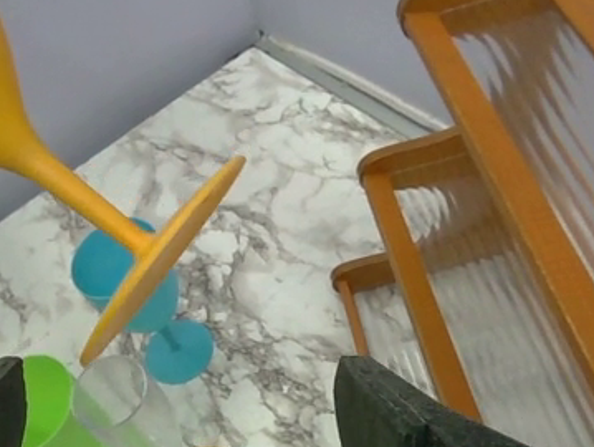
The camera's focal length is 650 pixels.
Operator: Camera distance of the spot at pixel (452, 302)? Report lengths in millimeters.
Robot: ~637 millimeters
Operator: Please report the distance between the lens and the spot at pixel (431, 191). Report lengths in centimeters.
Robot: ~55.5 centimeters
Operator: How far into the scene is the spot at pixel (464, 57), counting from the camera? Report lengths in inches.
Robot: ~17.0 inches
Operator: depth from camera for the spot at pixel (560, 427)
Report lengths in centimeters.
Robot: ~54.4 centimeters
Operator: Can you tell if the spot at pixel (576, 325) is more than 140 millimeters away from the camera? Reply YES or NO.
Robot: YES
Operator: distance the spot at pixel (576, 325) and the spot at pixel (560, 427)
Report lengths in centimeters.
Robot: ~30.2 centimeters
